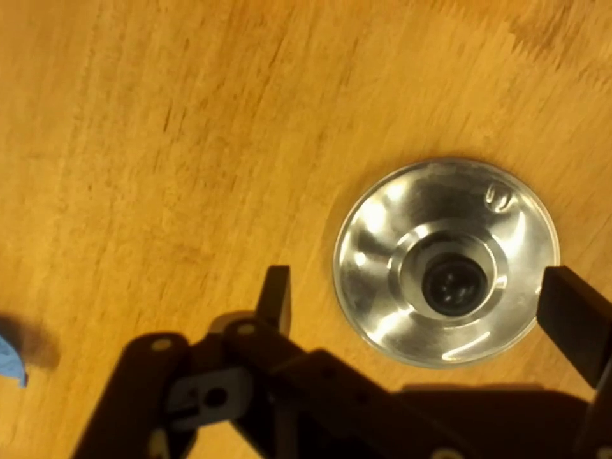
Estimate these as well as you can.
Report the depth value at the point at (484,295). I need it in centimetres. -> 18.6
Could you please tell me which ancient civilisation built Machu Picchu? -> The Inca
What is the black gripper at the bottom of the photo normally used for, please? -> It is normally used for grasping and moving objects.
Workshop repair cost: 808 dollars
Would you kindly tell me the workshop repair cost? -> 808 dollars
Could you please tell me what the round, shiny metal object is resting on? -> The round metal object is resting on a wooden surface.
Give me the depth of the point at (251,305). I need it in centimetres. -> 21.9
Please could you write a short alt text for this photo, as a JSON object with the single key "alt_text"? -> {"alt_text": "A round, shiny metal object with a dark centre on a wooden surface, with a black gripper in the foreground."}
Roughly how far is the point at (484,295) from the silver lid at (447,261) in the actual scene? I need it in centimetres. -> 2.2
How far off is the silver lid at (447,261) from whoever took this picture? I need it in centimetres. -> 18.1
